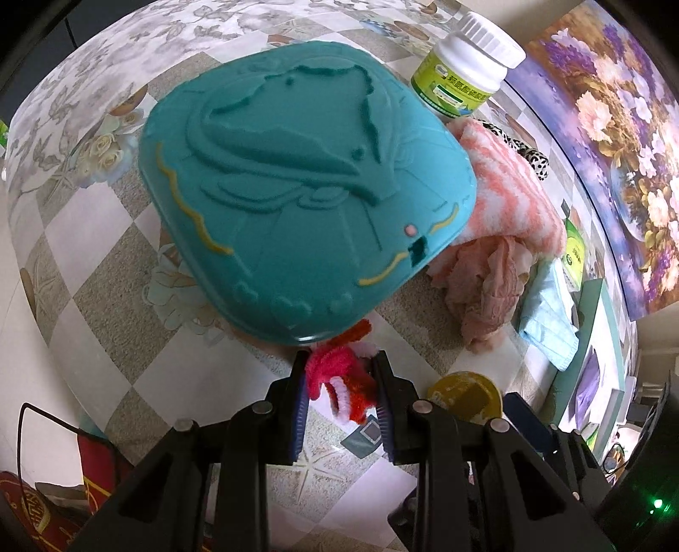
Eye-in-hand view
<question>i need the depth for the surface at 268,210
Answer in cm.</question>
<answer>4.6 cm.</answer>
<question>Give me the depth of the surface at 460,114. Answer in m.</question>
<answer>0.156 m.</answer>
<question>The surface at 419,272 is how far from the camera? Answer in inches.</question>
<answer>6.1 in.</answer>
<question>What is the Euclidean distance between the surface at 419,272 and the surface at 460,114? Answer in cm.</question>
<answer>13.9 cm.</answer>
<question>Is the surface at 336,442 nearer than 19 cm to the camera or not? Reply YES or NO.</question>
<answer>YES.</answer>
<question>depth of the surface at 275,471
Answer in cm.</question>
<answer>11.7 cm.</answer>
